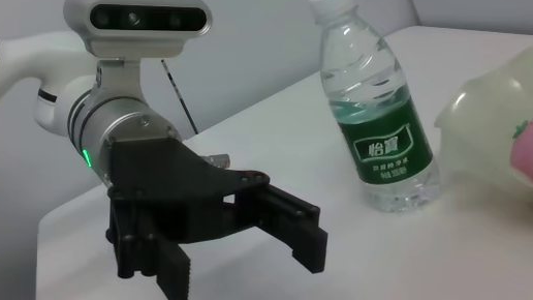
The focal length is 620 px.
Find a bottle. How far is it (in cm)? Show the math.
Location: (365, 84)
Opposite edges: (333, 112), (406, 85)
Size in the image = √((406 − 333)² + (112 − 85)²) = 78 px
True size ≈ 5.7 cm
Distance from the camera = focal length × true size ÷ size in the image = 620 × 5.7 ÷ 78 = 45.3 cm
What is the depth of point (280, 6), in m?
0.90
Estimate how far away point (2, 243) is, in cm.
83.6
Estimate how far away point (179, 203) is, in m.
0.32
